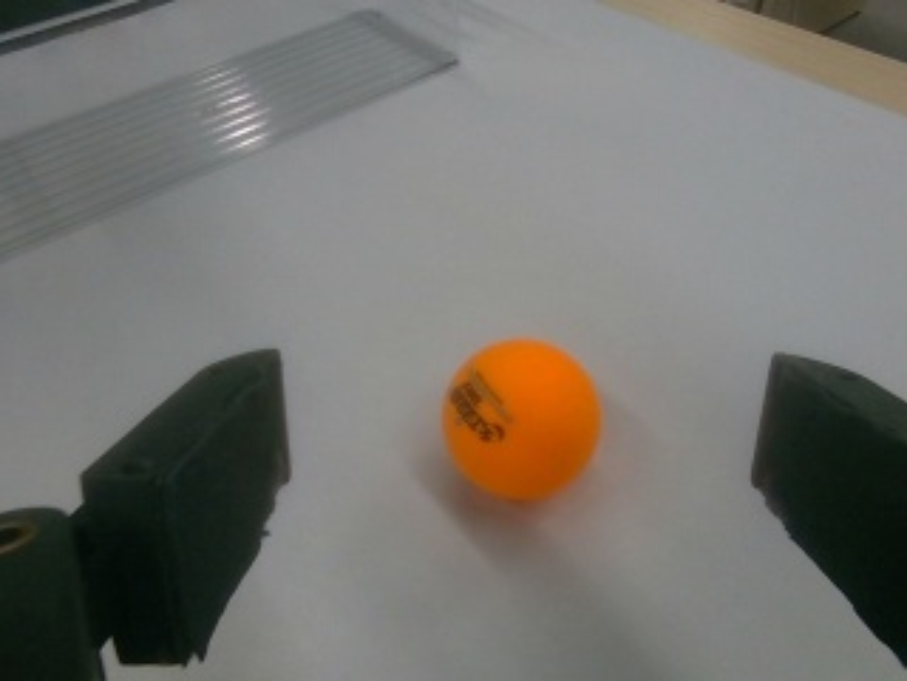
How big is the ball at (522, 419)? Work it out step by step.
Physical size ≈ 3.9 cm
Edges: (522, 339), (522, 500)
Size in the image = 500 - 339 = 161 px
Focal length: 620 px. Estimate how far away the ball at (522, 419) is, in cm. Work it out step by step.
Distance = focal length * physical size / size in the image = 620 * 3.9 / 161 = 15.0 cm
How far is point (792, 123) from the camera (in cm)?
28.0
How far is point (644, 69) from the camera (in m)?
0.316
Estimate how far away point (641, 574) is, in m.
0.154
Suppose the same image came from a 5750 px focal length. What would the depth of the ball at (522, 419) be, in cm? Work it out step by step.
Distance = focal length * physical size / size in the image = 5750 * 3.9 / 161 = 139.3 cm
